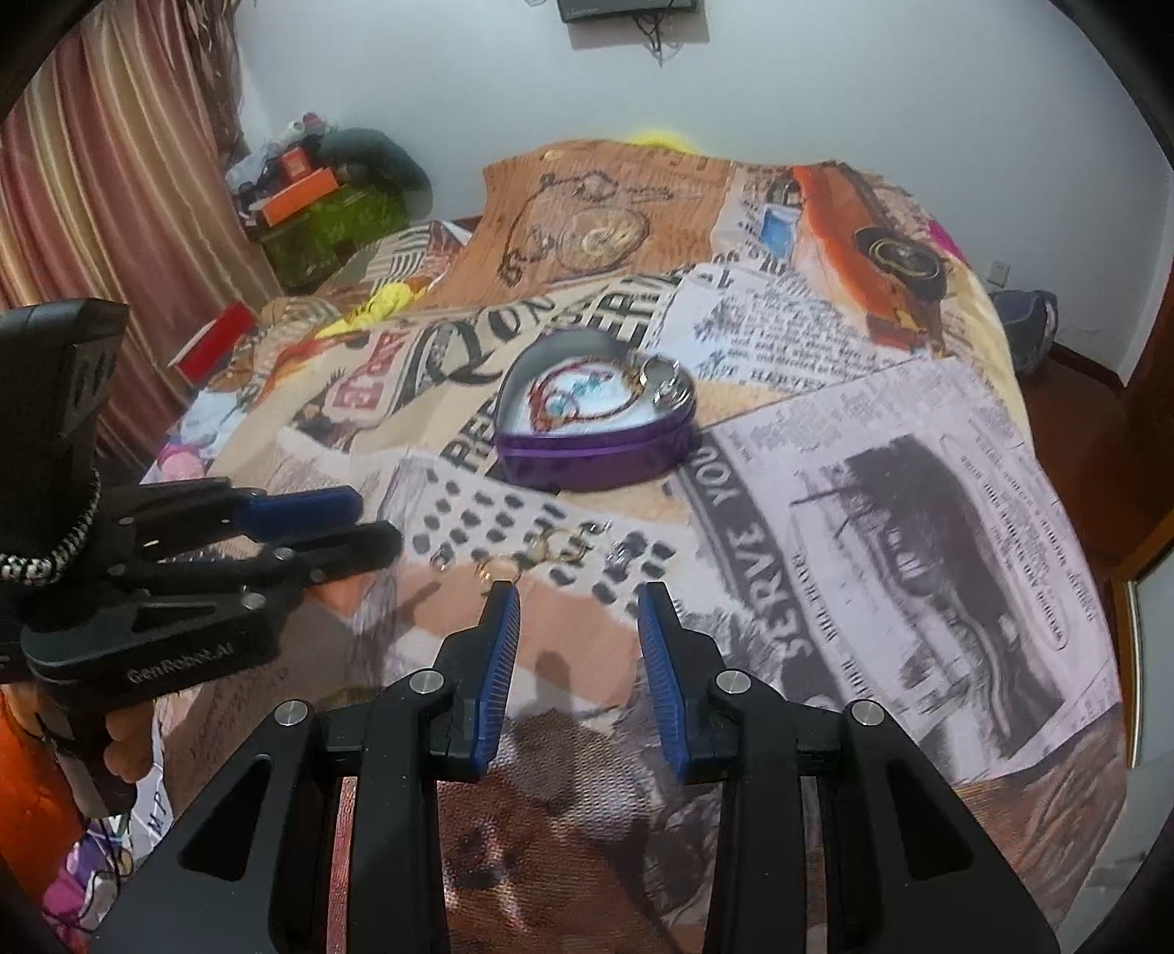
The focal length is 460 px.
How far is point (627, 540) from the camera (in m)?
0.195
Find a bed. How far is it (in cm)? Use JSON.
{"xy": [918, 514], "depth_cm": 16.5}
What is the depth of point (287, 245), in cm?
127.4
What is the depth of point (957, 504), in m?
0.161
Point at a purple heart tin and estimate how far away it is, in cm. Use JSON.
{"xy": [595, 448], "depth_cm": 20.2}
